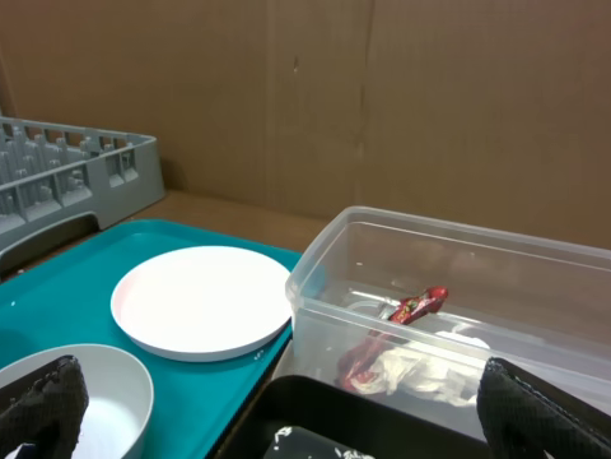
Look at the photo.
Query: how far forward must the claw go to be level with the teal tray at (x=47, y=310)
I need it in centimetres. Just the number.
Result: 26.8
Query: Does the teal tray lie on the left-hand or right-hand side of the gripper?
Result: left
